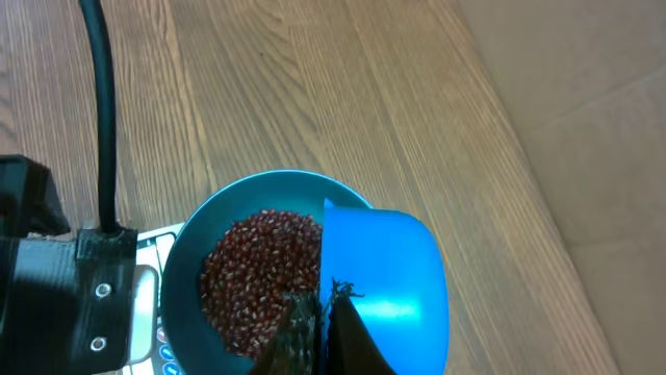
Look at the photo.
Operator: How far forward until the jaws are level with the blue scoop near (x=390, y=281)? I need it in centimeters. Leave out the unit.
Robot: 0.7
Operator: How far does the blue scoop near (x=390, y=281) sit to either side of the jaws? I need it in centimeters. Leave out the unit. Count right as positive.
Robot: +1.8
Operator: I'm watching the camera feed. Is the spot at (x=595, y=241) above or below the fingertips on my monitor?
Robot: above
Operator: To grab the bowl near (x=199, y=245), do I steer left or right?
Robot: left
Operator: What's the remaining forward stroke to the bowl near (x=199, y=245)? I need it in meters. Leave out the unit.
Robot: 0.143
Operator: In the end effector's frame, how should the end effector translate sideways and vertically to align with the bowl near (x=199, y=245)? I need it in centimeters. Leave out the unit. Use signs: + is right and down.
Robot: [-10.1, +7.7]
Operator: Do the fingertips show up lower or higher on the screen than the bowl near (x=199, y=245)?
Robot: lower
